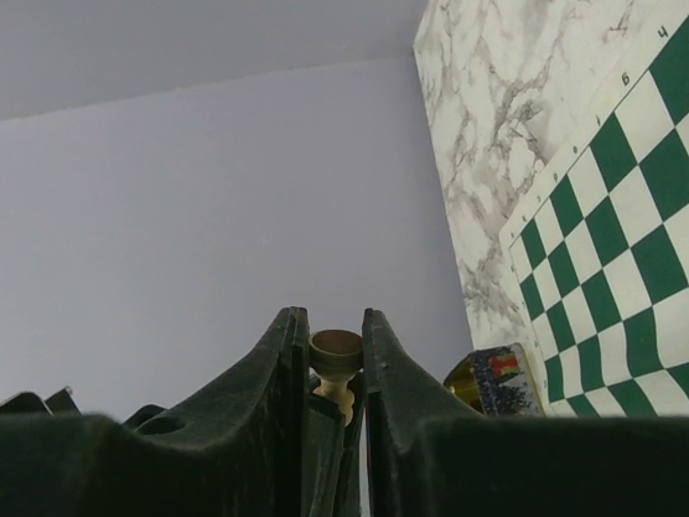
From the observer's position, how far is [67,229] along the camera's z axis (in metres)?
0.76

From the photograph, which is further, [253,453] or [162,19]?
[162,19]

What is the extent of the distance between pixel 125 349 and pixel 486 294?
0.49 meters

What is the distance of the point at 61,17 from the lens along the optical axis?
59.7 centimetres

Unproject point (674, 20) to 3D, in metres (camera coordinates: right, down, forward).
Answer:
(0.160, -0.115, 0.253)

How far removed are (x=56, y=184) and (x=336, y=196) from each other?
0.40 metres

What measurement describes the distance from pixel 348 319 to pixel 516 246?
321 mm

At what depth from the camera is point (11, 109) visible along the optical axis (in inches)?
30.26

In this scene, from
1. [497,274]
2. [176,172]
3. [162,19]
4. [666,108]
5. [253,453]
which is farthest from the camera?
[176,172]

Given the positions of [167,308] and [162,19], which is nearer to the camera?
[162,19]

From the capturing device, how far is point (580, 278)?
0.39 meters

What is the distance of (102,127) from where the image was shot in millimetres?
784

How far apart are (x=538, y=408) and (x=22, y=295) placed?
0.68 m

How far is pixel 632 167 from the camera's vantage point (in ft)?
1.00

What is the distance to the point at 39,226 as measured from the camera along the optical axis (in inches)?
30.03

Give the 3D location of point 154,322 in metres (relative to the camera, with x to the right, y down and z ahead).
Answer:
(-0.263, 0.089, 0.752)

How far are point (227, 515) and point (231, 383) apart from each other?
0.122ft

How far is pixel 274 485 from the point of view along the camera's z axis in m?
0.07

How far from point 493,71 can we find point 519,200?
4.76 inches

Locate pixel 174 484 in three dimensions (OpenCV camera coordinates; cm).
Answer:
(-1.4, 1.8, 4.3)

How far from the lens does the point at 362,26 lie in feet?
2.36

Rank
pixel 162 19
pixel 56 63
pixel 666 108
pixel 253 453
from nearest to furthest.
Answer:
1. pixel 253 453
2. pixel 666 108
3. pixel 162 19
4. pixel 56 63
